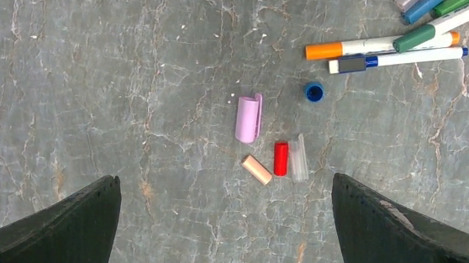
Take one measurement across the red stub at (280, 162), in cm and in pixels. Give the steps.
True size ≈ 3.2 cm
Endpoints: (280, 176), (281, 142)
Size in pixels = √((281 - 280)² + (176 - 142)²) = 34 px
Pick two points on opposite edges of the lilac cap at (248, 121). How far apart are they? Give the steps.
True size ≈ 4.1 cm
Endpoints: (246, 143), (251, 98)
Size in pixels = √((251 - 246)² + (143 - 98)²) = 45 px
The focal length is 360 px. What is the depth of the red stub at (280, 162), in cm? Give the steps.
Distance from the camera = focal length · true size / size in pixels = 360 · 3.2 / 34 = 33.9 cm
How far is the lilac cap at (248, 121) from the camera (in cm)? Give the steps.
Distance from the camera = focal length · true size / size in pixels = 360 · 4.1 / 45 = 32.8 cm
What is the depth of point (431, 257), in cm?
7.5
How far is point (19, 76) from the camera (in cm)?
37.2
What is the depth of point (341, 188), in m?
0.13
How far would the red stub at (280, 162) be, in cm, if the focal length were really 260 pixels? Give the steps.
Distance from the camera = focal length · true size / size in pixels = 260 · 3.2 / 34 = 24.5 cm
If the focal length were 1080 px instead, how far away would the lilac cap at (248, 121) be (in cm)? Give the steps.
Distance from the camera = focal length · true size / size in pixels = 1080 · 4.1 / 45 = 98.4 cm
